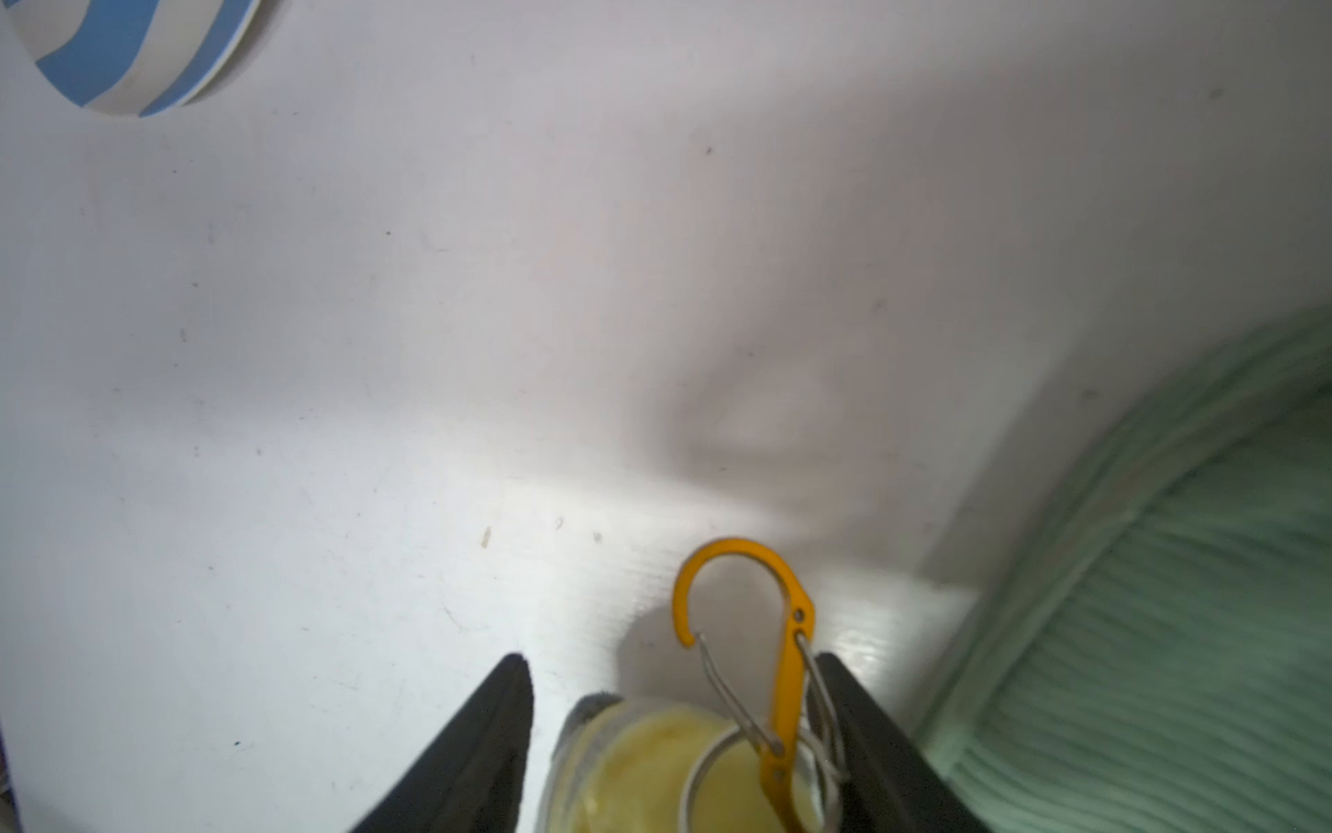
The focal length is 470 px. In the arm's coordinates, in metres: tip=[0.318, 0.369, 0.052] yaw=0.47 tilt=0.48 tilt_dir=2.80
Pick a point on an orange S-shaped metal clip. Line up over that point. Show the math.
Orange S-shaped metal clip: at (774, 744)
Going straight down, the gripper lands at: (717, 589)
Offset right in the picture ≈ 0.020 m
Offset up in the picture ≈ -0.019 m
Picture right, in the arm's axes = (cos(yaw), sin(yaw)) = (cos(0.47), sin(0.47)) = (0.892, 0.453)
Picture up, in the arm's axes = (-sin(yaw), cos(yaw)) = (-0.453, 0.892)
Move = offset right × picture right + offset up × picture up = 0.020 × (0.892, 0.453) + (-0.019) × (-0.453, 0.892) = (0.026, -0.008) m
New position = tip + move = (0.318, 0.369) + (0.026, -0.008) = (0.344, 0.361) m
Length of the move = √(0.026² + (-0.008)²) = 0.027 m
Lined up before the move (within 0.02 m)? 0.027 ≥ 0.02, so no
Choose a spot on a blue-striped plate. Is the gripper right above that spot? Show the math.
Blue-striped plate: at (127, 56)
Going straight down, the gripper lands at: (717, 589)
Offset right in the picture ≈ -0.227 m
Offset up in the picture ≈ 0.162 m
Picture right, in the arm's axes = (cos(yaw), sin(yaw)) = (cos(0.47), sin(0.47)) = (0.892, 0.453)
Picture up, in the arm's axes = (-sin(yaw), cos(yaw)) = (-0.453, 0.892)
Move = offset right × picture right + offset up × picture up = -0.227 × (0.892, 0.453) + 0.162 × (-0.453, 0.892) = (-0.276, 0.042) m
New position = tip + move = (0.318, 0.369) + (-0.276, 0.042) = (0.042, 0.411) m
Length of the move = √((-0.276)² + 0.042²) = 0.279 m
Lined up (within 0.02 m)? 0.279 ≥ 0.02, so no
